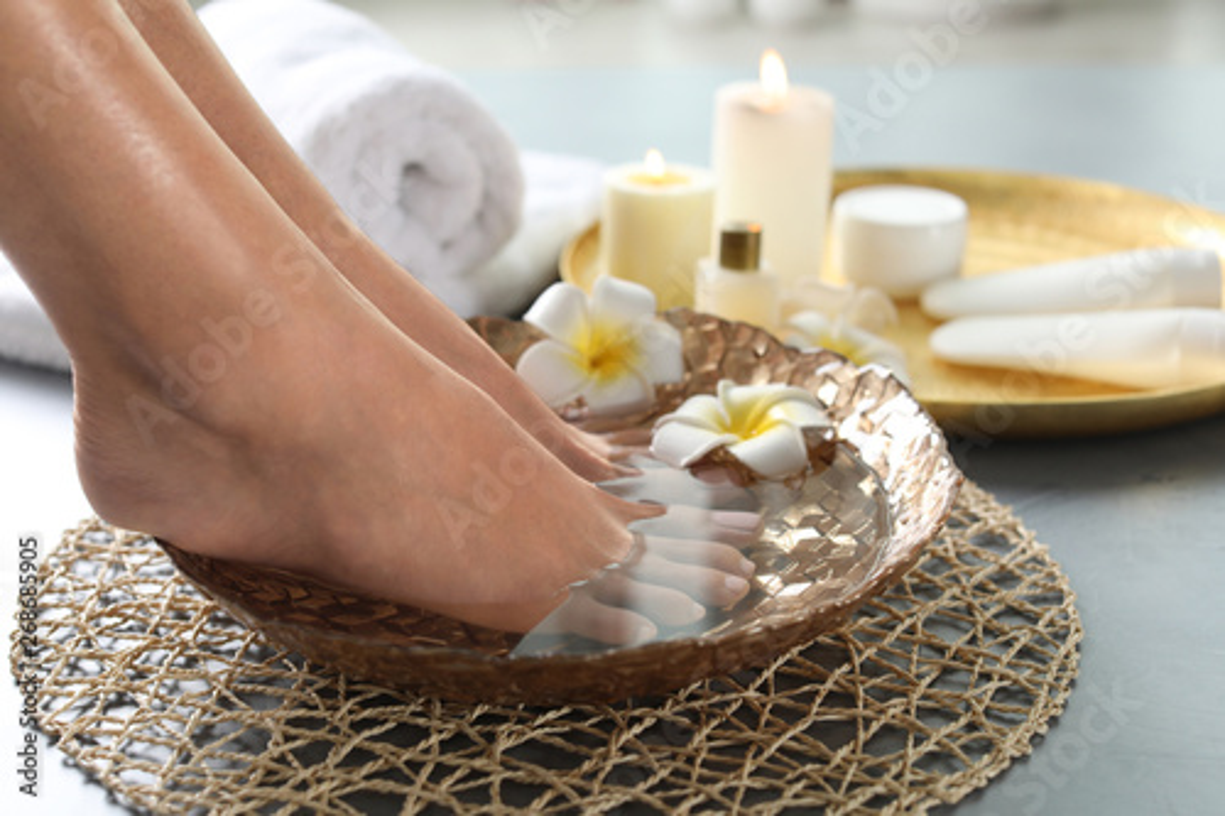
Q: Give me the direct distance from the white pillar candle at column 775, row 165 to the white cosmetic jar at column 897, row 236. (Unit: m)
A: 0.08
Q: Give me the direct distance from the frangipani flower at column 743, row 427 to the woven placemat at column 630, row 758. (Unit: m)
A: 0.19
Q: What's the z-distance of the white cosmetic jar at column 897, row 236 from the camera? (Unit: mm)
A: 1106
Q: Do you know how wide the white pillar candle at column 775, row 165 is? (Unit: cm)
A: 6
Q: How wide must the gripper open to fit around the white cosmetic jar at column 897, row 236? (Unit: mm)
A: 66
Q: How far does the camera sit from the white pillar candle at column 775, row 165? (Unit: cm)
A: 113
